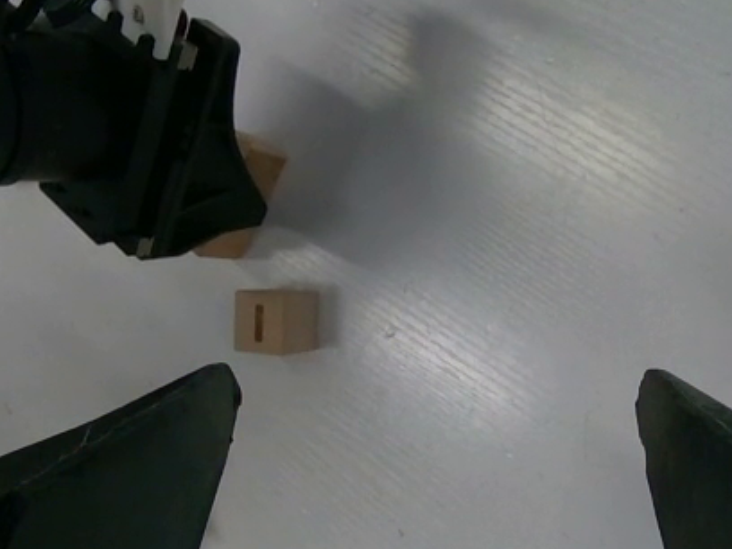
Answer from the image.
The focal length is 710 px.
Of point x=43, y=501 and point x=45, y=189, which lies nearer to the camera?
Point x=43, y=501.
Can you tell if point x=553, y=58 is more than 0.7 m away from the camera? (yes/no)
no
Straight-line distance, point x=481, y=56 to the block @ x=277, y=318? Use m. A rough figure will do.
Best guess: 0.16 m.
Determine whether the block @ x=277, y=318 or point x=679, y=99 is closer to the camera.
Point x=679, y=99 is in front.
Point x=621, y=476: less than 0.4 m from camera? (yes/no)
yes
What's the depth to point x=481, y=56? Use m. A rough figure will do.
0.33 m.
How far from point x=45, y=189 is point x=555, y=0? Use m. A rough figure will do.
0.23 m or so.
